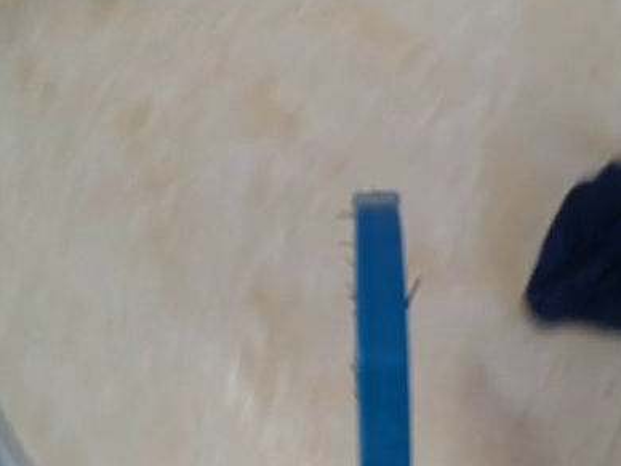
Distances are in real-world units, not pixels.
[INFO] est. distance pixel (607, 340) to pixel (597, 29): 11 cm
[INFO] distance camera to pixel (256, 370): 30 cm
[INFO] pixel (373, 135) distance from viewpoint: 30 cm
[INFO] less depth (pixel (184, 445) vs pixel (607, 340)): pixel (607, 340)
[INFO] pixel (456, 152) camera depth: 28 cm
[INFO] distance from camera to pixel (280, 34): 33 cm
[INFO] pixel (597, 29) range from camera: 27 cm
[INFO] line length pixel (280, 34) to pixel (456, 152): 10 cm
